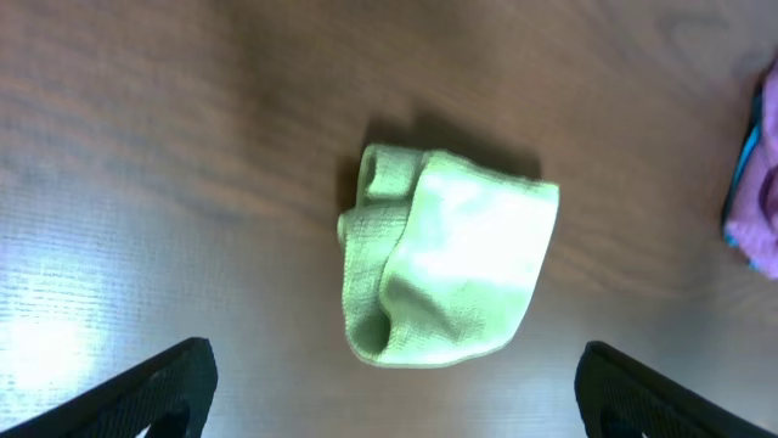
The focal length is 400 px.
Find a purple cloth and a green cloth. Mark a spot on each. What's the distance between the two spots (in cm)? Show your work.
Purple cloth: at (751, 219), depth: about 43.8 cm
Green cloth: at (444, 231), depth: about 23.2 cm
Gap in the image plane: about 37.4 cm
Depth gap = 43.8 - 23.2 = 20.6 cm
Distance = sqrt(gap in the image plane^2 + depth gap^2) = sqrt(37.4^2 + 20.6^2) = 42.7 cm
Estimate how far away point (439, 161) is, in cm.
21.6
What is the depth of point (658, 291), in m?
0.43
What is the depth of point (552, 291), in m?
0.35
